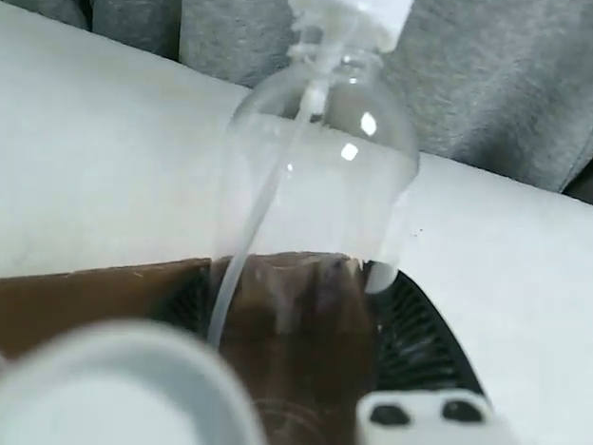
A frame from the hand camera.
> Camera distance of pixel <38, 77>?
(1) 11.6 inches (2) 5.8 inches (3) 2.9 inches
(1)
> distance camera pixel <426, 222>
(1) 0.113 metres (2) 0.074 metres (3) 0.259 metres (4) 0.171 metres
(3)
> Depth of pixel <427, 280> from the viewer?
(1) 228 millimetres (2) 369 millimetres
(1)
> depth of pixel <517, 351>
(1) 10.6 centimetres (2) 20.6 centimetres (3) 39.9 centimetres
(2)
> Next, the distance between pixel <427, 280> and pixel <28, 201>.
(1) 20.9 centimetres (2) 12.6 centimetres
(1)
